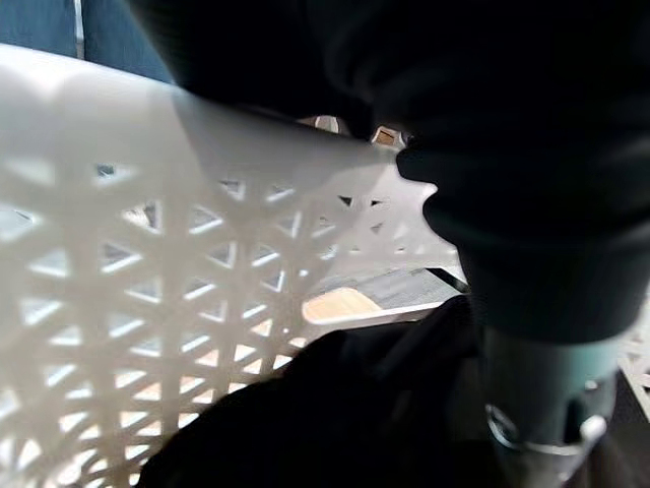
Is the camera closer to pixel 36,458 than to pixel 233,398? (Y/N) Y.
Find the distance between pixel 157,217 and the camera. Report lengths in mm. 73
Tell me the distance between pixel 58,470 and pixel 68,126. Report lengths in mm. 99
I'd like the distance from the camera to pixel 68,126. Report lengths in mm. 56
